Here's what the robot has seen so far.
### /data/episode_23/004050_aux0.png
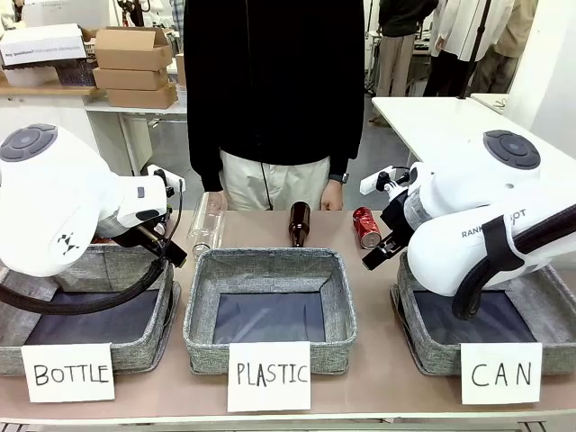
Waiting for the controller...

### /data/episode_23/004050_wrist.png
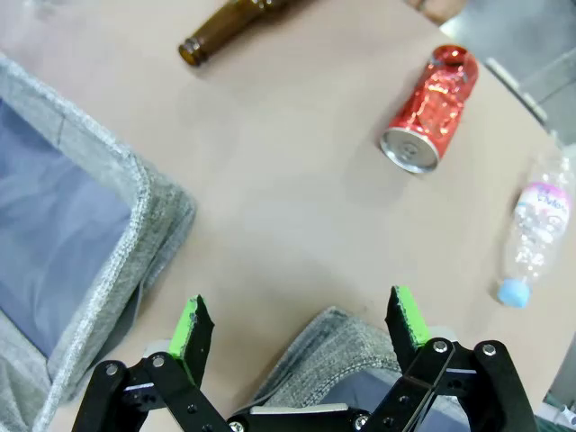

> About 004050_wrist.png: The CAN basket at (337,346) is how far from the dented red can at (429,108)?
~18.8 cm
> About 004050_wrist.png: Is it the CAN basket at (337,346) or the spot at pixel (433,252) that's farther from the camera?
the spot at pixel (433,252)
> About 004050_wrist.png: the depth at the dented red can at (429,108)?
~23.0 cm
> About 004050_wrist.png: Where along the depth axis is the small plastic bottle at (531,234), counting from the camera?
~25.3 cm
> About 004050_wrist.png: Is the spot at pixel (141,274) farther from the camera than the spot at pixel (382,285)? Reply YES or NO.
NO
